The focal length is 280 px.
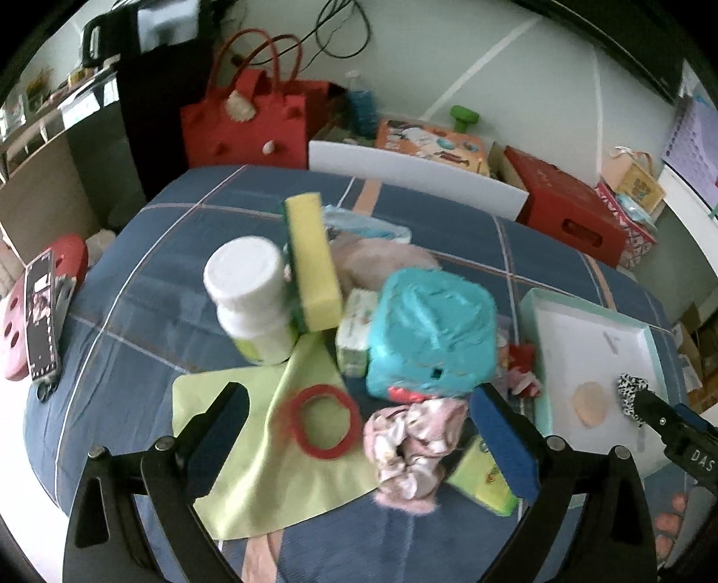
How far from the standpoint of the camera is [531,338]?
24.2 centimetres

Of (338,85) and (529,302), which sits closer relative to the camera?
(529,302)

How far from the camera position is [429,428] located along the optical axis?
0.523ft

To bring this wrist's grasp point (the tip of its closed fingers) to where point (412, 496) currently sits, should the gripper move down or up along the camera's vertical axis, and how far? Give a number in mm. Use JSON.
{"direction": "down", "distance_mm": 92}

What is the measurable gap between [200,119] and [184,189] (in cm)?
18.8

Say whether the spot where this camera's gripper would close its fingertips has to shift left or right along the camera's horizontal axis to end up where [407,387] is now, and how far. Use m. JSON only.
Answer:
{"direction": "right", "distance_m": 0.032}

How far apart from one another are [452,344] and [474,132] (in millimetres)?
704

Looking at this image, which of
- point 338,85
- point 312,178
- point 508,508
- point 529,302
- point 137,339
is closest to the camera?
point 508,508

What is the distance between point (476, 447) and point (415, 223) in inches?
11.05

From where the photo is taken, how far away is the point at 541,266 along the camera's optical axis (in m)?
0.339

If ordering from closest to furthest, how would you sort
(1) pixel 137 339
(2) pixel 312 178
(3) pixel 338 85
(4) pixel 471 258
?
(1) pixel 137 339 → (4) pixel 471 258 → (2) pixel 312 178 → (3) pixel 338 85

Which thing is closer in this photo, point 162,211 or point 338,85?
point 162,211

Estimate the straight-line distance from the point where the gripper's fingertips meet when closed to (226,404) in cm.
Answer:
6.4

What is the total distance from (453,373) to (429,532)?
131 mm

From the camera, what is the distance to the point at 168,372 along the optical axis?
0.663 ft

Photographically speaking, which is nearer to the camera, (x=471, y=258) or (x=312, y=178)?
(x=471, y=258)

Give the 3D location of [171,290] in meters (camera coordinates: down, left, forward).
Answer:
(-0.019, 0.200, 0.246)

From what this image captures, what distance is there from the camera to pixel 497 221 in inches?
15.47

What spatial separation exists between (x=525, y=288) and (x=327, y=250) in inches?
10.46

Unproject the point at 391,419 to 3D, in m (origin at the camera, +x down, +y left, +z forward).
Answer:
(0.079, -0.024, 0.184)

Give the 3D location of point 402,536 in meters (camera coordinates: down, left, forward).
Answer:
(0.167, -0.033, 0.149)

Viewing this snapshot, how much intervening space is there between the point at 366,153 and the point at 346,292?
1.070 feet

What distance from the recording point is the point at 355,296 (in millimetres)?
195

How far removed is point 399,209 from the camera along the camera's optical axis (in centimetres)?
36.7

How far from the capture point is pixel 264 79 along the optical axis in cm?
36.3

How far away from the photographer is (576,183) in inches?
21.01

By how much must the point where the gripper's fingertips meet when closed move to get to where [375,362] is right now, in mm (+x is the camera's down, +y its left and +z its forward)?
(-3, -11, 30)
